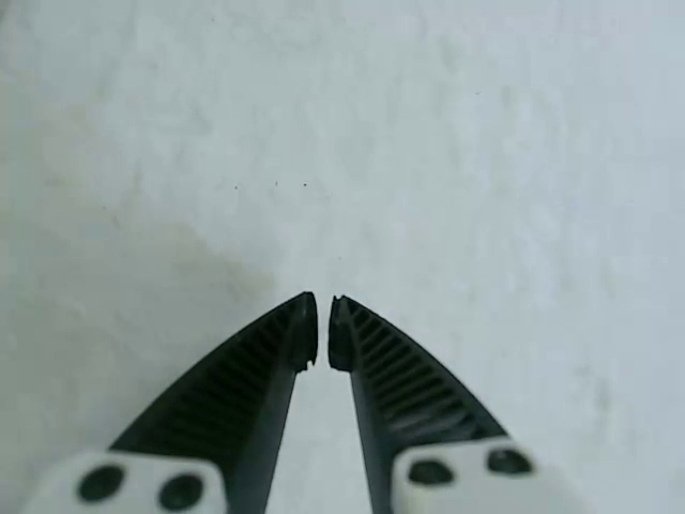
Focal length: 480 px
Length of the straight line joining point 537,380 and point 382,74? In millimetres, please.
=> That's roughly 131 mm.
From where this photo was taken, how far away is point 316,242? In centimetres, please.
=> Somewhere near 17.6 cm.
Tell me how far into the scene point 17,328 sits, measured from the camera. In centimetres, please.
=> About 15.3 cm from the camera.
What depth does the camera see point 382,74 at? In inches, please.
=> 7.6 in, roughly.
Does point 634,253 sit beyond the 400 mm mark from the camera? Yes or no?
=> No.
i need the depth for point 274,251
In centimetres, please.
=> Its depth is about 17.2 cm.
